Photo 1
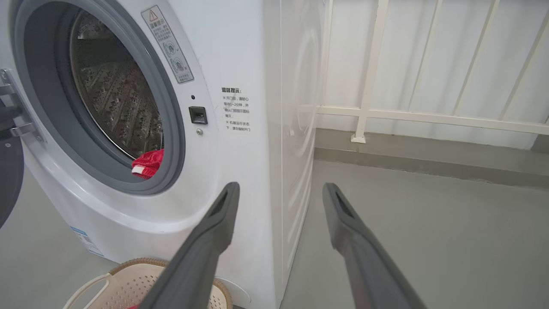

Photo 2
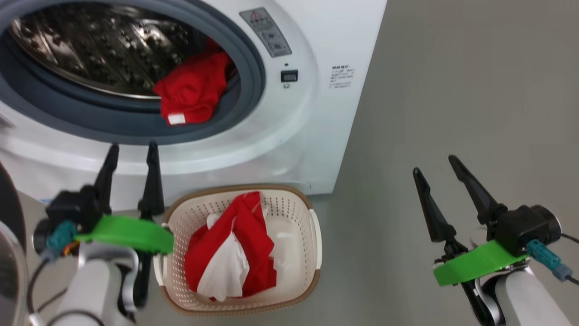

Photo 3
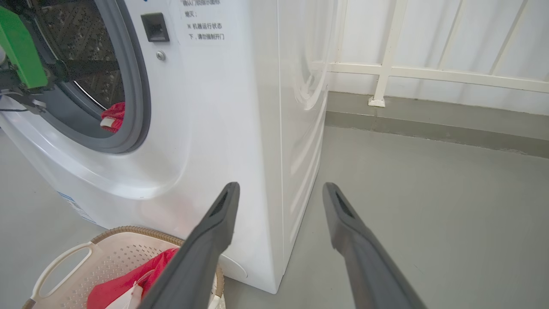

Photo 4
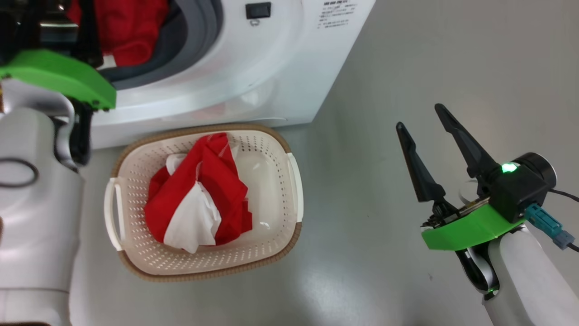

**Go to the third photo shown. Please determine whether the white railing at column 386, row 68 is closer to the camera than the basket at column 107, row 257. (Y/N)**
N

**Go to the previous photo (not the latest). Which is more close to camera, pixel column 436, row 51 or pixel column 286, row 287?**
pixel column 286, row 287

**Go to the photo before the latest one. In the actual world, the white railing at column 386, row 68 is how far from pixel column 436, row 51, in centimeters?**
25.2 cm

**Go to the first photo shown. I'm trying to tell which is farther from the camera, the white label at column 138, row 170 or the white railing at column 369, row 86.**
I'd go with the white railing.

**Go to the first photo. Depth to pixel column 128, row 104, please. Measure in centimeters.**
Maybe 65.7 cm.

